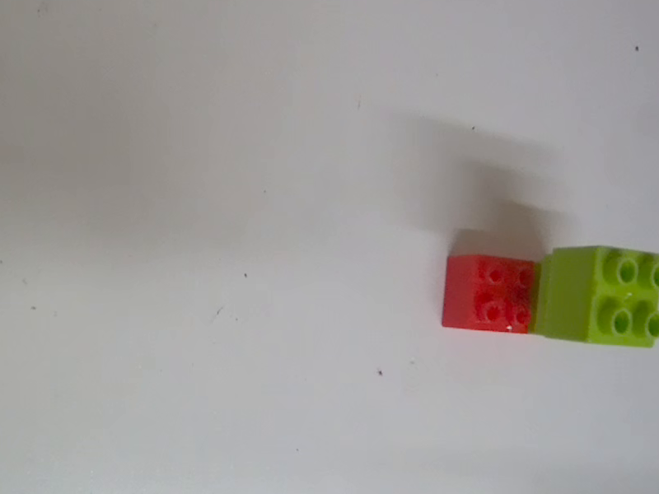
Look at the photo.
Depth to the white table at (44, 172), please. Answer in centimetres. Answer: 19.6cm
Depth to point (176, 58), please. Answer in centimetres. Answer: 22.3cm
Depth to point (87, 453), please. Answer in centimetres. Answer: 19.5cm
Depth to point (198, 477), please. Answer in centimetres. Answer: 21.4cm
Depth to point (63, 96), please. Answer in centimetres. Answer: 20.2cm
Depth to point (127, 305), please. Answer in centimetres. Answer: 20.6cm
